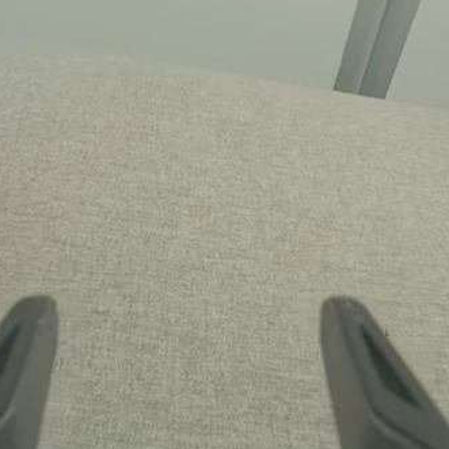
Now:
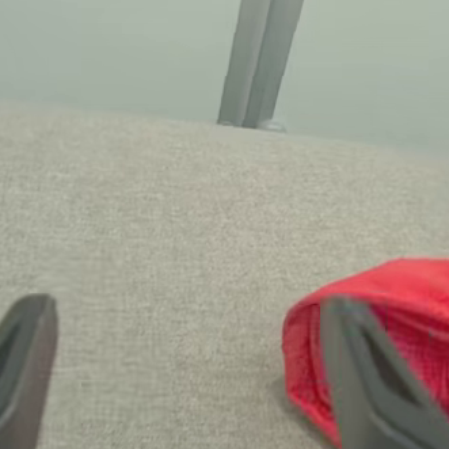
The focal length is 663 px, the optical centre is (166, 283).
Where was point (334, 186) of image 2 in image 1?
out of view
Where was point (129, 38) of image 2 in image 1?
[250, 15]
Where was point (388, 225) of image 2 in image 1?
out of view
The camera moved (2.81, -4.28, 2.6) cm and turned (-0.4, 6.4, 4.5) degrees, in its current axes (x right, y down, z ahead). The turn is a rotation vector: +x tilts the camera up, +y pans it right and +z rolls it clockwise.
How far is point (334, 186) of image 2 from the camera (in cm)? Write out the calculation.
Match in image 1: out of view, so can't triangulate
Depth ≈ 39.3 cm
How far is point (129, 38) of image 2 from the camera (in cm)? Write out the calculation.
Match in image 1: (250, 15)
Lens distortion: small
Without the rotation = (250, 15) rotated by (0.4, -6.4, -4.5) degrees = (154, 8)
Parallax in y = 8 - 38 = -30 px
Pixels from centre = 8 - 283 = -275 px
Depth = (focal length · move down - pixels from centre · move ahead) / parallax = (663 · (-4.28) - (-275) · 2.6) / (-30) = (-2837.64 - (-715)) / (-30) = -2122.64 / (-30) = 70.8 cm
